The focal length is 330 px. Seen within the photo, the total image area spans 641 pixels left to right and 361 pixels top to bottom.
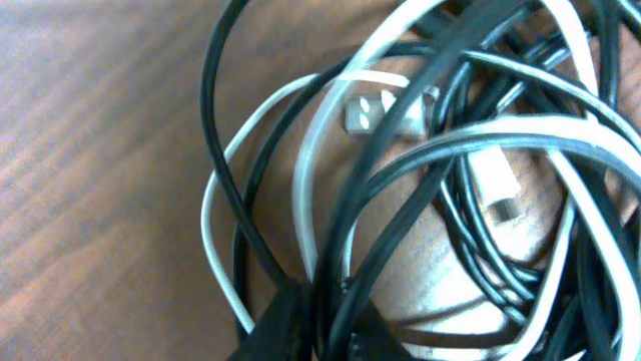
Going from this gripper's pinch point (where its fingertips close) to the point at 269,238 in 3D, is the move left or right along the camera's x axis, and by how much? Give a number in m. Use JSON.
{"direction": "left", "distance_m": 0.018}

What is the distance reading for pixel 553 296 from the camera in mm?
99

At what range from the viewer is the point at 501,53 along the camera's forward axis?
0.333 feet

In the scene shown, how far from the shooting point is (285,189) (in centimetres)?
11.7

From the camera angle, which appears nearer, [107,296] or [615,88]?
[615,88]

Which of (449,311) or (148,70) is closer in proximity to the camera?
(449,311)

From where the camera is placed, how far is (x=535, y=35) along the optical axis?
0.108 metres

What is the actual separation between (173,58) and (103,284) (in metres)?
0.093

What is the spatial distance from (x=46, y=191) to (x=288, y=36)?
0.118 m

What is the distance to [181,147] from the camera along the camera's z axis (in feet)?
0.410

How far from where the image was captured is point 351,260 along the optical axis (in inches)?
4.41

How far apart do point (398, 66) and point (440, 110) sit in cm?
2.3

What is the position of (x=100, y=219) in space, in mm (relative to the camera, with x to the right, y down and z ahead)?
(-88, 15, 128)

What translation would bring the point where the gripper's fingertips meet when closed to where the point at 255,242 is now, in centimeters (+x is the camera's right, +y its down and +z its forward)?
(-2.2, -1.2, 1.9)

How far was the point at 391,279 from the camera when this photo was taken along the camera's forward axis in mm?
109

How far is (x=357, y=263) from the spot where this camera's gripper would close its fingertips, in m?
0.022

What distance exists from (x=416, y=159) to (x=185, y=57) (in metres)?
0.097

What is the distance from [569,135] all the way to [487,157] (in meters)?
0.022

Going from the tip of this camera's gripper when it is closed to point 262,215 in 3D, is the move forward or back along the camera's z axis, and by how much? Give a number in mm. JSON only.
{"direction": "forward", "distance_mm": 23}

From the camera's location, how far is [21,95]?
13.9 cm

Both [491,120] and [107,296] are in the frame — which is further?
[107,296]

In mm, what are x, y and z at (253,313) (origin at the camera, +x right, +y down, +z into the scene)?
(-24, 47, 115)

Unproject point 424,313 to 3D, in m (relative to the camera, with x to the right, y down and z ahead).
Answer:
(0.033, 0.043, 0.107)

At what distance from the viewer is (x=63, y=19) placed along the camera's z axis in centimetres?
13.9

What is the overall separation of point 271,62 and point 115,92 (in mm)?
67
